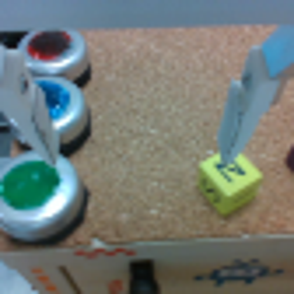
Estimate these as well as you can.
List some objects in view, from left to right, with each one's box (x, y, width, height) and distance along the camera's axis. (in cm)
1. green push button: [0, 161, 60, 49]; 27.2 cm
2. dark red round object: [28, 32, 42, 28]; 36.2 cm
3. yellow cube: [200, 154, 62, 63]; 27.5 cm

